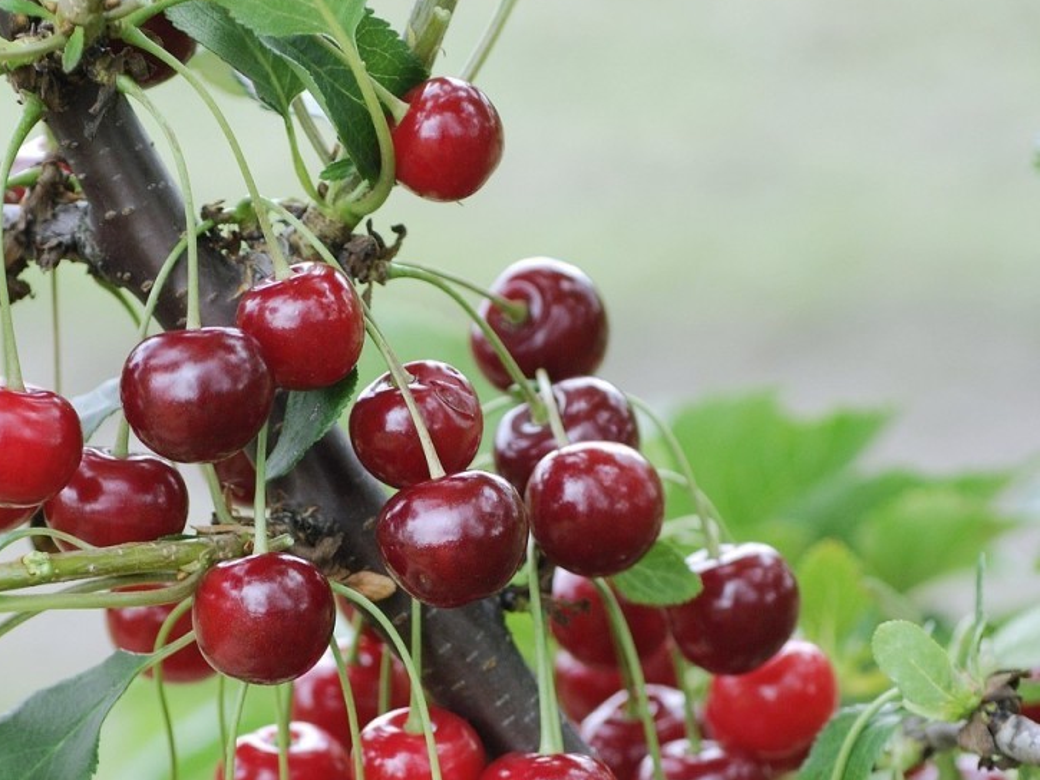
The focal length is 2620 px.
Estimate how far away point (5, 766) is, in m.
0.376
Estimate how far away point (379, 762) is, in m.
0.374
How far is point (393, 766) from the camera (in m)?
0.373
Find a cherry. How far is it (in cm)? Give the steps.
Position in the image: (454, 536)
Opposite edges: (382, 559), (527, 516)
Span in pixels = sqrt((527 - 382)^2 + (559 - 516)^2) = 151 px
Real span ≈ 1.9 cm
Depth = focal length * real span / span in pixels = 2620 * 1.9 / 151 = 33.0 cm
